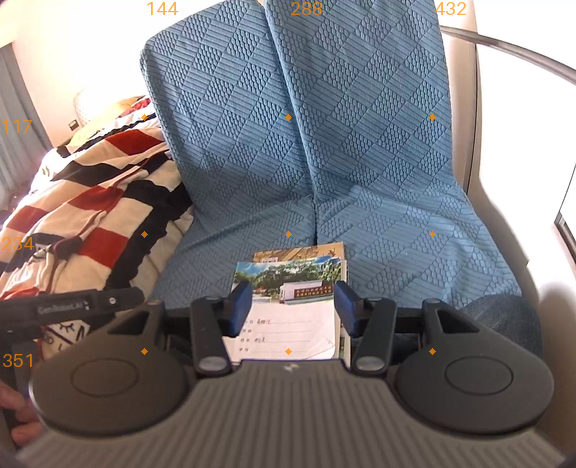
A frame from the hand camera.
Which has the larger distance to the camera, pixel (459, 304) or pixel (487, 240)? pixel (487, 240)
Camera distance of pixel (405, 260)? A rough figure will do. 47 cm
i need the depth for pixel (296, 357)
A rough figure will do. 34 cm
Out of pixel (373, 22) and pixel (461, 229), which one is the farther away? pixel (461, 229)
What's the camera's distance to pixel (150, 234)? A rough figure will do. 59 cm
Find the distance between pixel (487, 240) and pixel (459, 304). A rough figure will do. 17 cm
